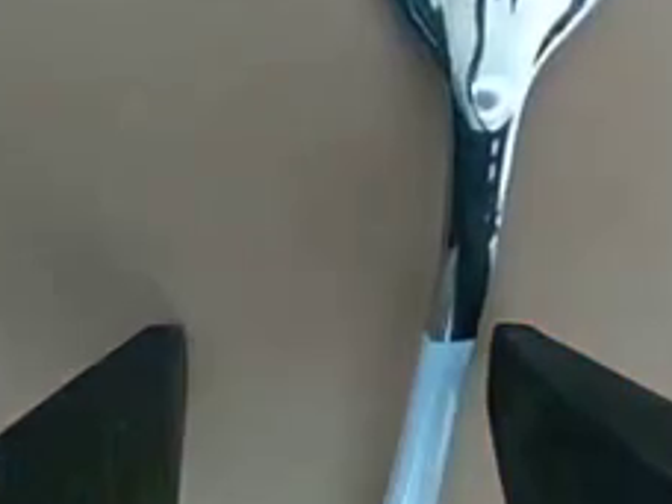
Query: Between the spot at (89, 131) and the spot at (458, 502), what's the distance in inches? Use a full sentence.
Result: Taking depth into account, the spot at (89, 131) and the spot at (458, 502) are 2.8 in apart.
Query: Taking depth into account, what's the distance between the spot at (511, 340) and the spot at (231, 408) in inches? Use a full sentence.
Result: As the crow flies, the spot at (511, 340) to the spot at (231, 408) is 1.6 in.
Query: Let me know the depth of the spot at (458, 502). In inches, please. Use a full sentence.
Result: The depth of the spot at (458, 502) is 5.3 in.
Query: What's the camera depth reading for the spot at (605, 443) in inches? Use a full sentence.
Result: The z-distance from the camera to the spot at (605, 443) is 3.1 in.
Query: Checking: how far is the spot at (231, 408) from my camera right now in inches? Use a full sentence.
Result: The distance between the lens and the spot at (231, 408) is 4.9 in.
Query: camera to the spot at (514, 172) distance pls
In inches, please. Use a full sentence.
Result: The distance between the lens and the spot at (514, 172) is 4.3 in.
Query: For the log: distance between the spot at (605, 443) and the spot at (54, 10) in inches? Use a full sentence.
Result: The distance from the spot at (605, 443) to the spot at (54, 10) is 2.6 in.
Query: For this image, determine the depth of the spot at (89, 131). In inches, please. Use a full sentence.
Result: The depth at the spot at (89, 131) is 4.0 in.
